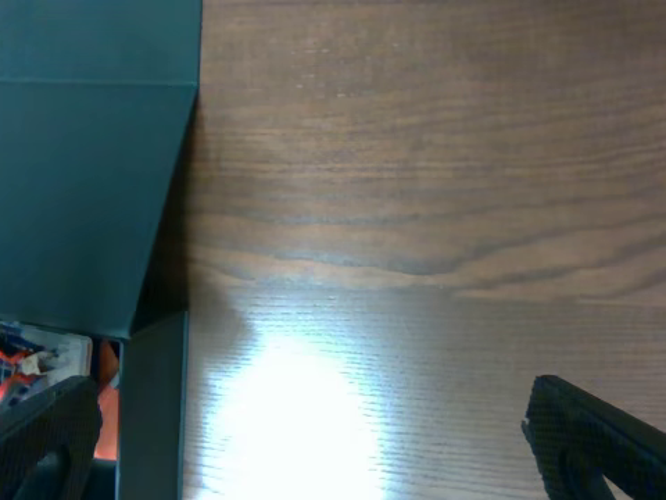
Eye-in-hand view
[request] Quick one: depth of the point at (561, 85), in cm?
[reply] approx. 28.6 cm
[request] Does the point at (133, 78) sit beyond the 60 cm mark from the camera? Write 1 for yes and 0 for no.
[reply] 0
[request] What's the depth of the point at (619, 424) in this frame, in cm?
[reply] approx. 7.6 cm
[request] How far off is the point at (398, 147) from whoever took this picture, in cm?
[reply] approx. 30.5 cm
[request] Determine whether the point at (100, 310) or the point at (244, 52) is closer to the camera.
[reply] the point at (100, 310)
